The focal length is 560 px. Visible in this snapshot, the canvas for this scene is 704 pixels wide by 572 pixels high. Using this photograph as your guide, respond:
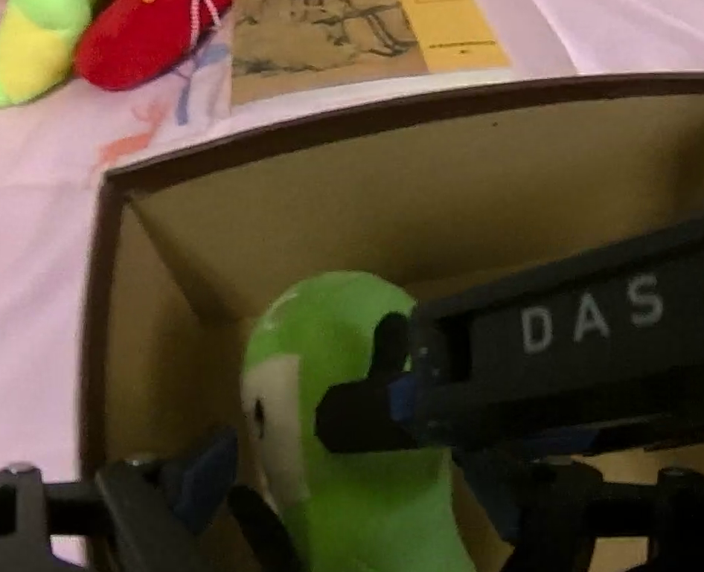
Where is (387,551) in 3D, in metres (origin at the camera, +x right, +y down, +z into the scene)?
(0.009, 0.066, 0.127)

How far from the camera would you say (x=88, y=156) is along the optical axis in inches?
13.15

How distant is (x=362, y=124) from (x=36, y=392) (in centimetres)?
21.6

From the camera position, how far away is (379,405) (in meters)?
0.115

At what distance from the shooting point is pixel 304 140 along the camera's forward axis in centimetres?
17.2

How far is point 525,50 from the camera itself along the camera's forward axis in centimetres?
33.6

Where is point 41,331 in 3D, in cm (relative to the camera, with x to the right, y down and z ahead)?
(-17.1, 2.4, 27.0)

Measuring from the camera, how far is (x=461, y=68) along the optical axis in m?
0.325

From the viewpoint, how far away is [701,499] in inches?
2.96

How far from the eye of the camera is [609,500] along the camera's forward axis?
0.083 metres

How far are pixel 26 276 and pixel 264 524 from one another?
0.238 meters

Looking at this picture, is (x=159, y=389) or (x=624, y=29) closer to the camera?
(x=159, y=389)

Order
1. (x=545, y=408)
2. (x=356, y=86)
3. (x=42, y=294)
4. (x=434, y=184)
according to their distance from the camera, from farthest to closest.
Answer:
(x=356, y=86) → (x=42, y=294) → (x=434, y=184) → (x=545, y=408)

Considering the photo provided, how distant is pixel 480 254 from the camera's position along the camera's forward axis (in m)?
0.247

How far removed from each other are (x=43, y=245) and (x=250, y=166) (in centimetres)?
19.7

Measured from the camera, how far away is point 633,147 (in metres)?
0.201

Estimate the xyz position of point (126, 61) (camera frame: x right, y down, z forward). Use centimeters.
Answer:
(-16.0, -16.0, 34.7)

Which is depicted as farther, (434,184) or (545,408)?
(434,184)

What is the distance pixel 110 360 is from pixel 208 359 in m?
0.096

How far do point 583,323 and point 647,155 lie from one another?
181mm

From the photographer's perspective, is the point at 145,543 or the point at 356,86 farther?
the point at 356,86

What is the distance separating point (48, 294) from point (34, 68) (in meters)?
0.186

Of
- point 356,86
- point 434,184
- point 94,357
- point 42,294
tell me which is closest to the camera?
point 94,357
